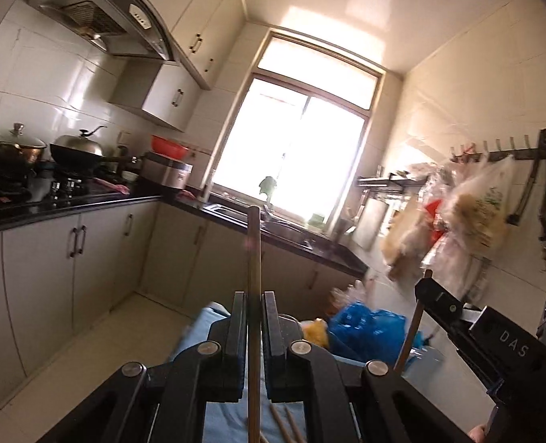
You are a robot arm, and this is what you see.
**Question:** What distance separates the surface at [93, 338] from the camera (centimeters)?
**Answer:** 96.2

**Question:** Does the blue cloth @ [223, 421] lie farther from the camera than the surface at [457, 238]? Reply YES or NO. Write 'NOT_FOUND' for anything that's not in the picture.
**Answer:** NO.

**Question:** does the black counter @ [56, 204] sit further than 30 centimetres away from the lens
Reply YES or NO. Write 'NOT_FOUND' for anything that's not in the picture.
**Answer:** YES.

